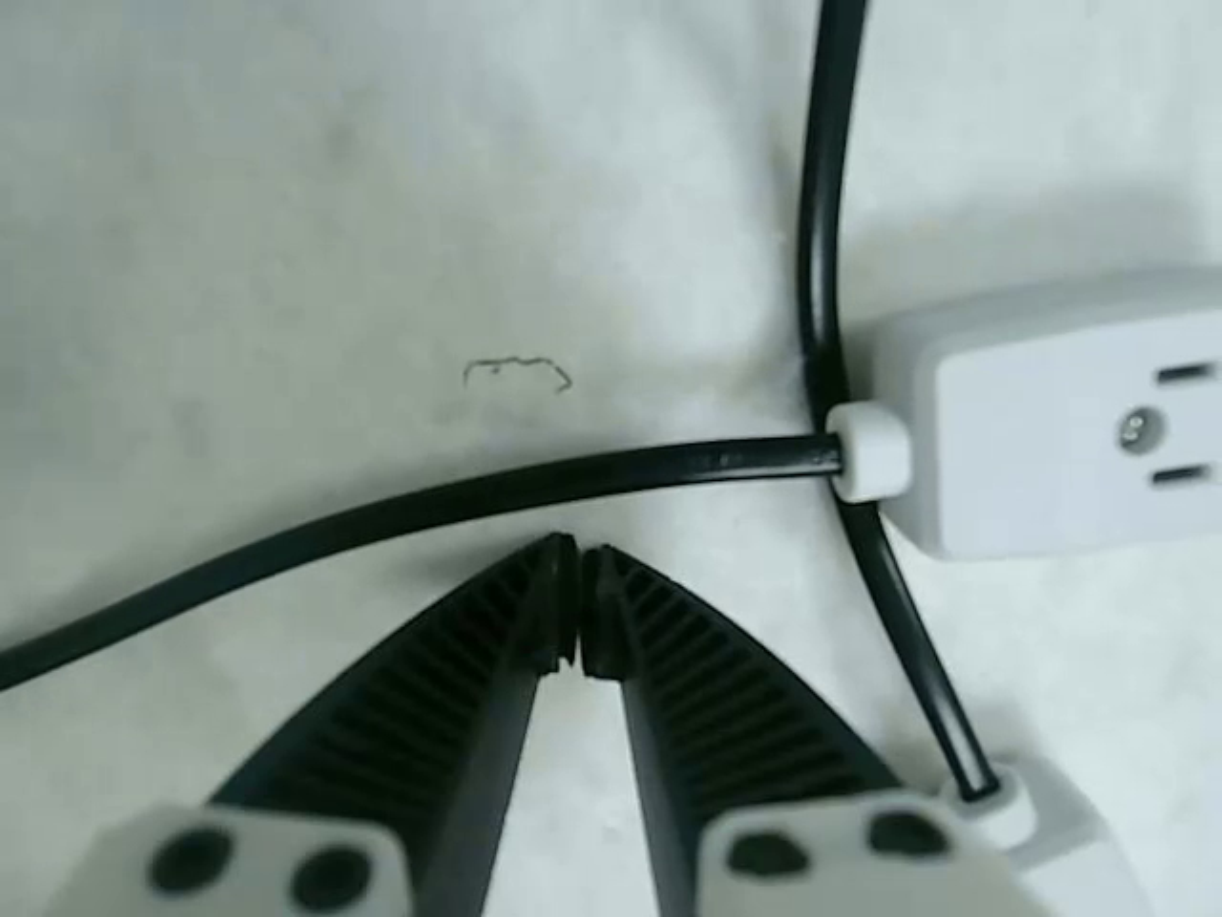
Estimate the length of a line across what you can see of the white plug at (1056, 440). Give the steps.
Physical span ≈ 3.2 cm
Opposite edges: (1041, 288), (1068, 548)
Span in pixels = sqrt((1068 - 1041)^2 + (548 - 288)^2) = 261 px
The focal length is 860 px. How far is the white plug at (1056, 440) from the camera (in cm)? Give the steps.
Distance = focal length * physical span / span in pixels = 860 * 3.2 / 261 = 10.5 cm
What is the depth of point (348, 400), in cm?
11.4
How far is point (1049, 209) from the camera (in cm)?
11.2
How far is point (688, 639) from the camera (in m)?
0.104
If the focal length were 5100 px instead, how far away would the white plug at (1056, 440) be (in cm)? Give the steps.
Distance = focal length * physical span / span in pixels = 5100 * 3.2 / 261 = 62.5 cm
